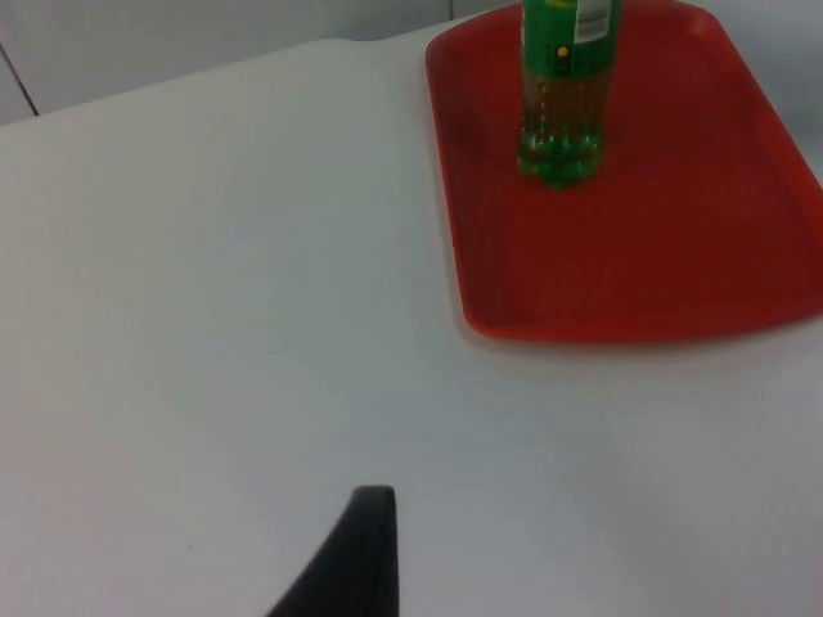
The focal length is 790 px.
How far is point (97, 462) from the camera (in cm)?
46.0
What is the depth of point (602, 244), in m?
0.543
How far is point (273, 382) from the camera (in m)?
0.488
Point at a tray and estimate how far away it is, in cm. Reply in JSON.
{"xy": [689, 241], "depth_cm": 53.9}
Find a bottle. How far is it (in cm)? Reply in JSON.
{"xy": [570, 35], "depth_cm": 48.4}
